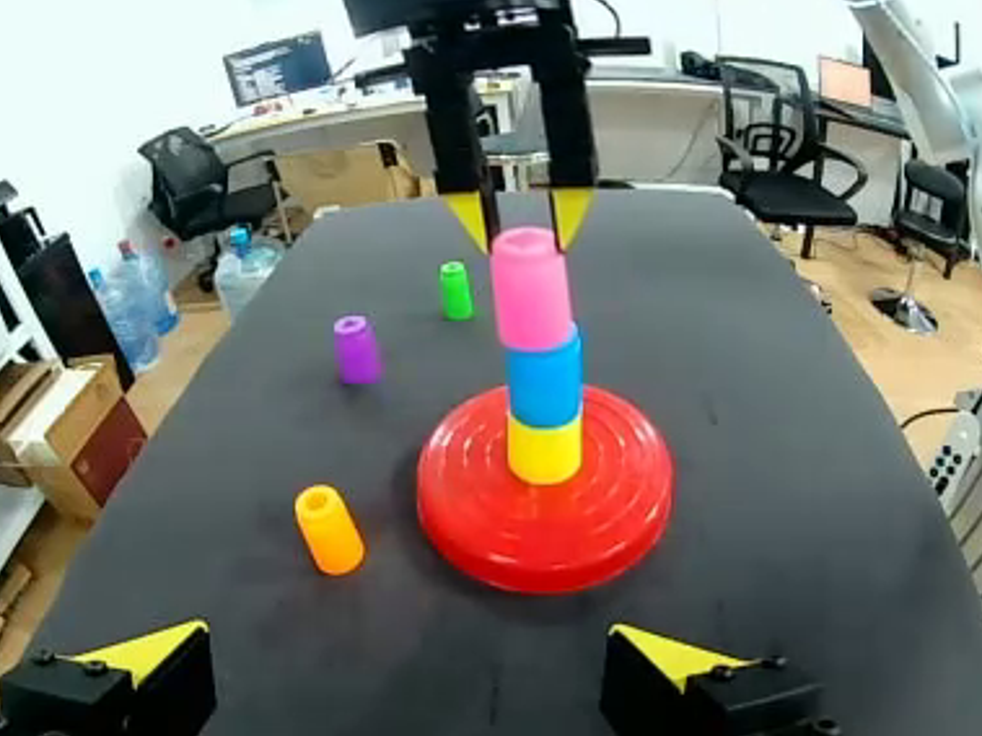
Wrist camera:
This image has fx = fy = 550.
(1) Could you tell me the width of the pink cylinder at pixel (529, 268)?
Solution: 3.7cm
(2) Which is closest to the camera between the pink cylinder at pixel (529, 268) and the orange cylinder at pixel (322, 514)?
Solution: the pink cylinder
